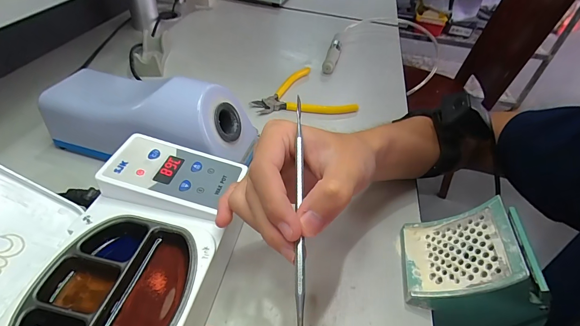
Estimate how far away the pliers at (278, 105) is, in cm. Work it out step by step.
Edge pixels: (250, 104), (358, 105)
Real span across the line of sight ≈ 16.2 cm
Apparent span = √((358 - 250)² + (105 - 104)²) = 108 px
Focal length ≈ 320 px
Depth = focal length · real span / apparent span = 320 · 16.2 / 108 = 48.0 cm
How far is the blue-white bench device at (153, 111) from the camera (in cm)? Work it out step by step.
Edge pixels: (39, 111), (256, 129)
Real span across the line of sight ≈ 22.6 cm
Apparent span = √((256 - 39)² + (129 - 111)²) = 218 px
Depth = focal length · real span / apparent span = 320 · 22.6 / 218 = 33.2 cm
